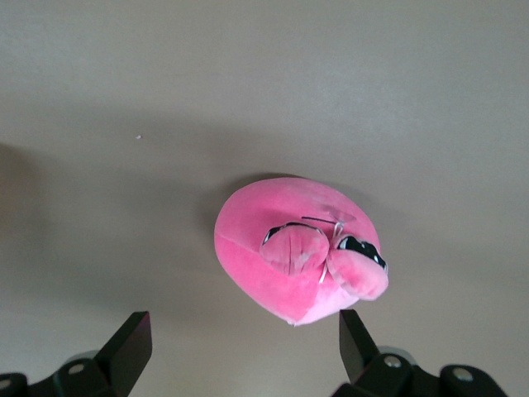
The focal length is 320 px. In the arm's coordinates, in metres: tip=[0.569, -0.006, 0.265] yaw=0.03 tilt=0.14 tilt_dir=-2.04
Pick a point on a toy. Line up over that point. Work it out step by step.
Toy: at (296, 244)
Where the gripper would land: (260, 243)
Error right in the image ≈ 0.028 m
Error up in the image ≈ 0.005 m
Image right, in the arm's axes = (cos(yaw), sin(yaw)) = (cos(0.03), sin(0.03)) = (1.000, 0.030)
Image up, in the arm's axes = (-sin(yaw), cos(yaw)) = (-0.030, 1.000)
Move = error right · image right + error up · image up = 0.028 · (1.000, 0.030) + 0.005 · (-0.030, 1.000) = (0.028, 0.006) m
Target = tip + move = (0.569, -0.006) + (0.028, 0.006) = (0.597, 0.000) m
Length of the move = √(0.028² + 0.006²) = 0.029 m
Lined up to begin with (within 0.02 m)? 0.029 ≥ 0.02, so no
